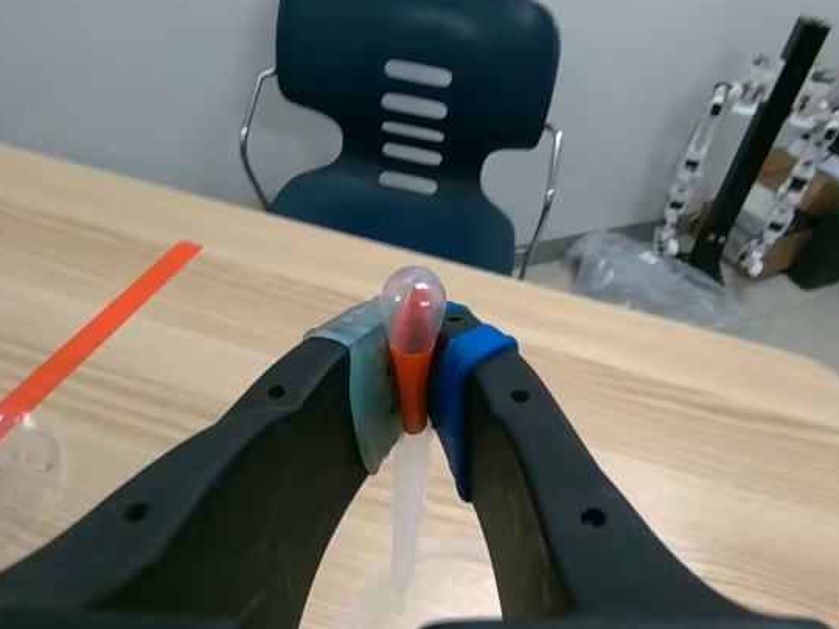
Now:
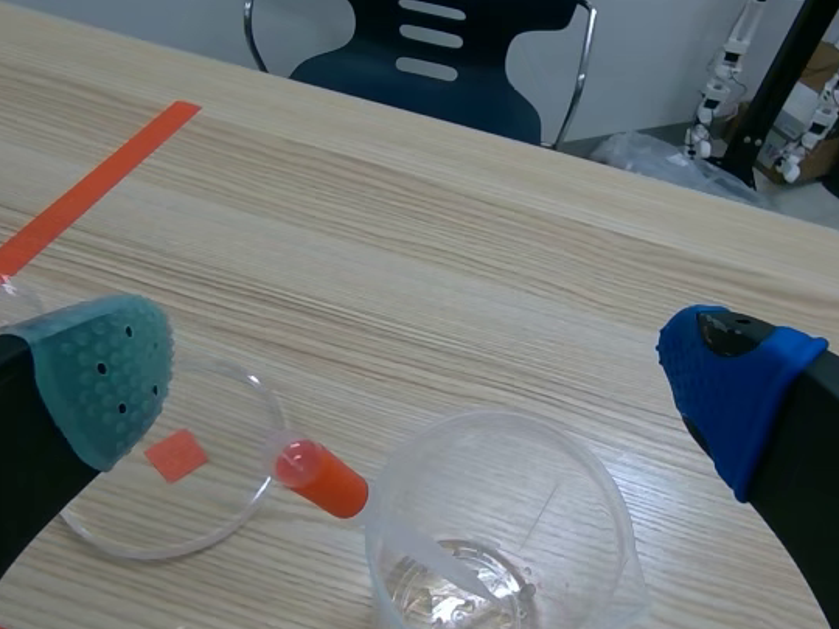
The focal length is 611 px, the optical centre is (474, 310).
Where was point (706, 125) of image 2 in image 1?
[672, 223]
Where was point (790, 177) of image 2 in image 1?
[754, 272]
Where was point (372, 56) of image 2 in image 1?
[357, 173]
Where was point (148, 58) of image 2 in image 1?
[156, 200]
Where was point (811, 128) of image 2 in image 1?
[770, 226]
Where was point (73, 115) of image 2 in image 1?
[88, 256]
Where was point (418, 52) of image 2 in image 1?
[400, 167]
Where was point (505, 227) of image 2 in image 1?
hidden
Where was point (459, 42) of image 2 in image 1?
[438, 159]
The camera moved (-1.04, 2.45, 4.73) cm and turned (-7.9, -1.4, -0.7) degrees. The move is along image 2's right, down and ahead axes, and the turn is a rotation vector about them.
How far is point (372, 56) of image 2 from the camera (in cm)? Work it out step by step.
Match in image 1: (357, 173)
Lens distortion: small
Corrected for the turn = (357, 173) rotated by (7.9, 1.4, 0.7) degrees = (370, 81)
Parallax in y = 81 - 56 = 25 px
Pixels from centre = 81 - 310 = -229 px
Depth = (focal length * move down - pixels from centre * move ahead) / parallax = (611 * 2.45 - (-229) * 4.73) / 25 = (1496.95 - (-1083.17)) / 25 = 2580.12 / 25 = 103.2 cm
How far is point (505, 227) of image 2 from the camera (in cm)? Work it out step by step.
Match in image 1: hidden, so can't triangulate
Depth: about 38.5 cm
